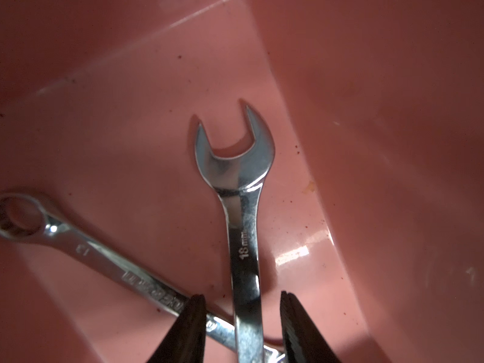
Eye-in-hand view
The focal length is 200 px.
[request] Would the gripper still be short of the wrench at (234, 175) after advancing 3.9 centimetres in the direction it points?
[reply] no
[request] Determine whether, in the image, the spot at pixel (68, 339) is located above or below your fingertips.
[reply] below
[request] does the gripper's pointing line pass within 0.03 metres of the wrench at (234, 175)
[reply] no
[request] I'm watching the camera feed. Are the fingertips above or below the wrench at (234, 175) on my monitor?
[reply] below
